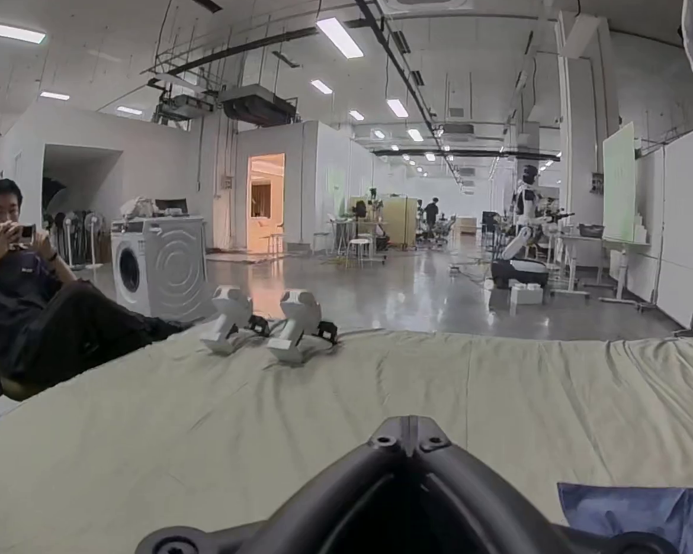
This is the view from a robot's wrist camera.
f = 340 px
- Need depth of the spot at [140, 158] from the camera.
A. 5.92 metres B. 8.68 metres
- A
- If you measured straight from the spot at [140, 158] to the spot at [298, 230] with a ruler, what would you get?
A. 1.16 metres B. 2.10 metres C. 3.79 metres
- C
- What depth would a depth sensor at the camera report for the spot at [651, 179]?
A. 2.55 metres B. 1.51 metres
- A
